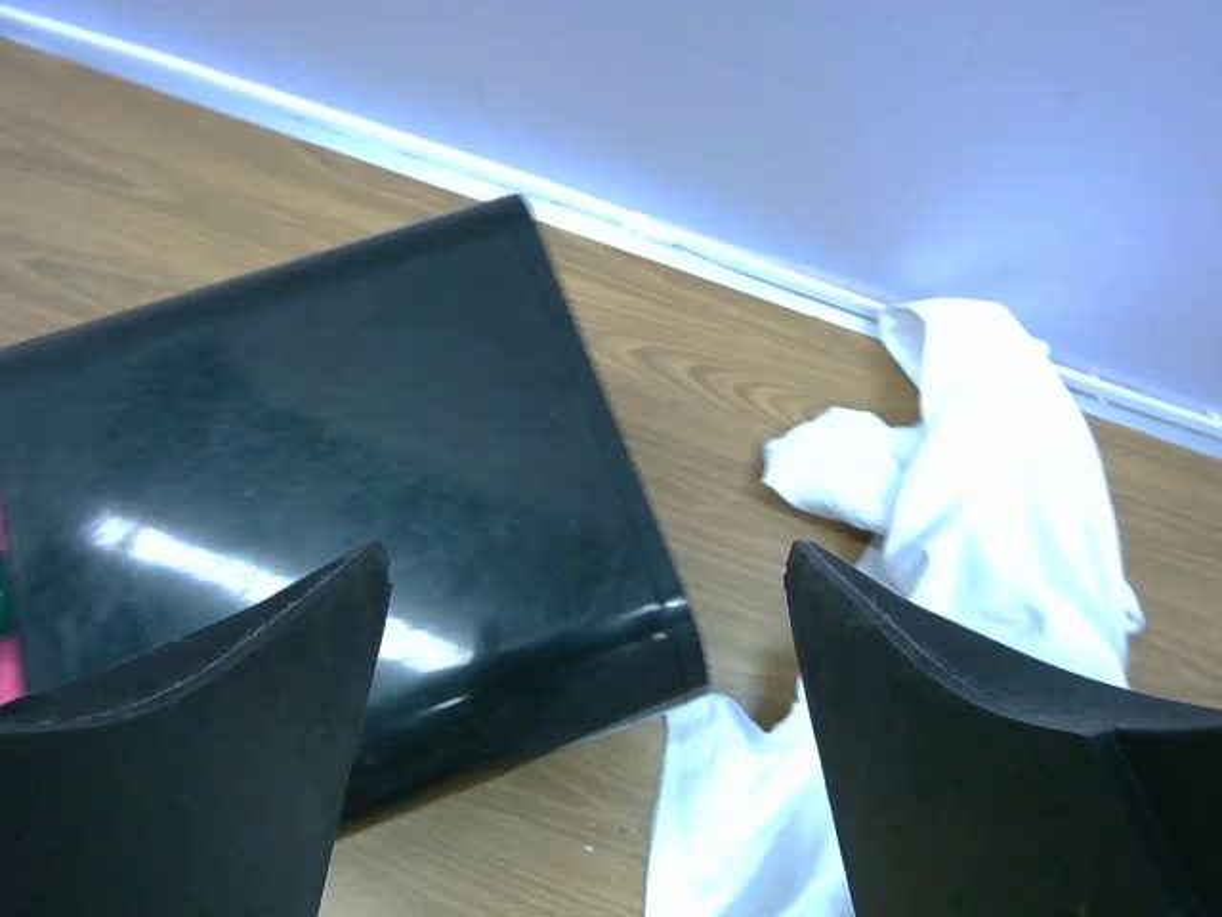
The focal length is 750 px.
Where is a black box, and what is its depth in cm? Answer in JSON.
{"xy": [287, 480], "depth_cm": 22.8}
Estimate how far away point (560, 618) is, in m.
0.22
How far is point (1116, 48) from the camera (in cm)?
28.4
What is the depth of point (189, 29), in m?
0.47
